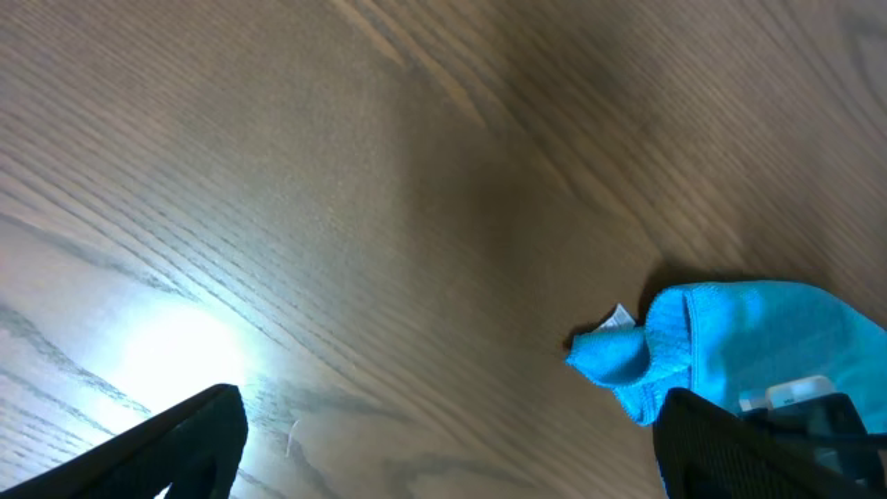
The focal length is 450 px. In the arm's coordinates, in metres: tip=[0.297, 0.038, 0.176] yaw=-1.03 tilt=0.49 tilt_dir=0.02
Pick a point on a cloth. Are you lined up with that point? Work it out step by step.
Cloth: pixel (735, 338)
Where the gripper would land: (366, 295)
Gap right in the picture ≈ 0.268 m
Gap up in the picture ≈ -0.038 m
Picture right, in the arm's axes = (cos(yaw), sin(yaw)) = (cos(-1.03), sin(-1.03)) = (0.515, -0.857)
Picture up, in the arm's axes = (-sin(yaw), cos(yaw)) = (0.857, 0.515)
Move = gap right * picture right + gap up * picture up = 0.268 * (0.515, -0.857) + (-0.038) * (0.857, 0.515) = (0.105, -0.249) m
Target = tip + move = (0.297, 0.038) + (0.105, -0.249) = (0.402, -0.211) m
Distance to move = sqrt(0.105^2 + (-0.249)^2) = 0.270 m
Lined up (within 0.02 m)? 0.270 >= 0.02, so no
